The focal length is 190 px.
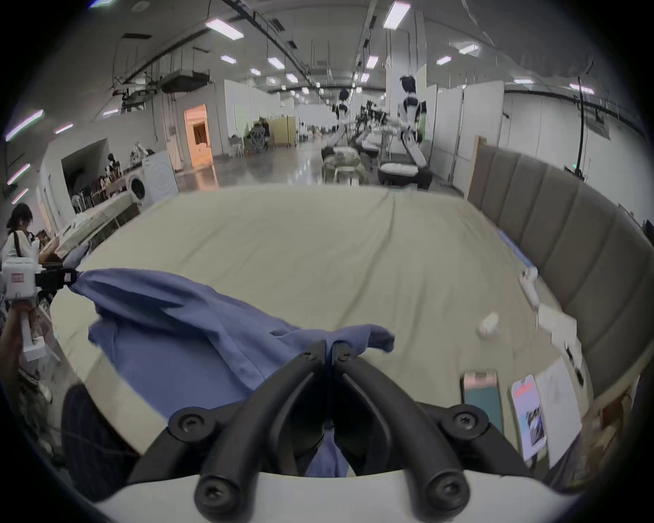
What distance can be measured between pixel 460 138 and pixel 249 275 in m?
3.452

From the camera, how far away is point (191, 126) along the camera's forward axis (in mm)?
4787

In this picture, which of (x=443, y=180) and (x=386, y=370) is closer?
(x=386, y=370)

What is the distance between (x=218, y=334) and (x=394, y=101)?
19.908ft

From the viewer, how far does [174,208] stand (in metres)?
0.813

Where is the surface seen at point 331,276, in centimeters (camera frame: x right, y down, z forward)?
(0.9, 3.2, 40.5)

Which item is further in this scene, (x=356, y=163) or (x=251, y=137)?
(x=251, y=137)

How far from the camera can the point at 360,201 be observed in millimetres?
758

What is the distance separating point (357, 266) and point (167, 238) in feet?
2.205

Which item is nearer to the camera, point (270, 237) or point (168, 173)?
point (270, 237)

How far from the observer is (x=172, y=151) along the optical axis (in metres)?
4.717

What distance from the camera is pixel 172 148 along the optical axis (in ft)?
15.460

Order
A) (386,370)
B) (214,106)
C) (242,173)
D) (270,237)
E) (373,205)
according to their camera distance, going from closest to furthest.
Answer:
(386,370)
(270,237)
(373,205)
(242,173)
(214,106)

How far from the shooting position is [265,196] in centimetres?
82.3

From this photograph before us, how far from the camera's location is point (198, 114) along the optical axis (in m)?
4.588

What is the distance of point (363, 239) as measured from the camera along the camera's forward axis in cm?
52.2

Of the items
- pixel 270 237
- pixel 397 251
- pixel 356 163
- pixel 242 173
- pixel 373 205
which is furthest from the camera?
pixel 242 173

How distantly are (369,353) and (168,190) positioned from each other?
322.6 cm

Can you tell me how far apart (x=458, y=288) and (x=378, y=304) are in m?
0.203

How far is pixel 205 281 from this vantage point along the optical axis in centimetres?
38.6

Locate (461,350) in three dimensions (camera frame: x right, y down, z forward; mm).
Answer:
(227, 150, 254)

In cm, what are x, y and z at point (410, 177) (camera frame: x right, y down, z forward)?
(102.0, -102.8, 208.2)

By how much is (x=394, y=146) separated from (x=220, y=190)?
493.8 cm
